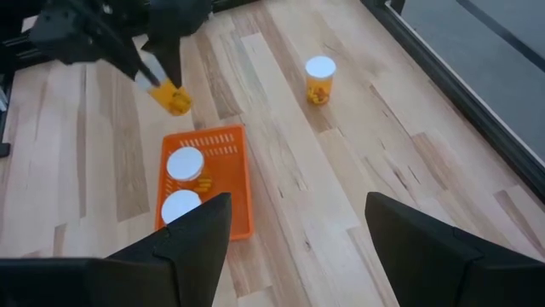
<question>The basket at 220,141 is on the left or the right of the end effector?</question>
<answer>Left.</answer>
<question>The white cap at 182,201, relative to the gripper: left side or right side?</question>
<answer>Left.</answer>
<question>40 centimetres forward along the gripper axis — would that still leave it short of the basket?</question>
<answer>No.</answer>
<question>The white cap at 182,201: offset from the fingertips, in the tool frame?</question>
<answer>11.5 centimetres to the left / 10.5 centimetres down / 18.1 centimetres forward.</answer>
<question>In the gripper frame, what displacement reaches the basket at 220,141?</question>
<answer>8.6 centimetres to the left / 6.5 centimetres down / 27.7 centimetres forward.</answer>
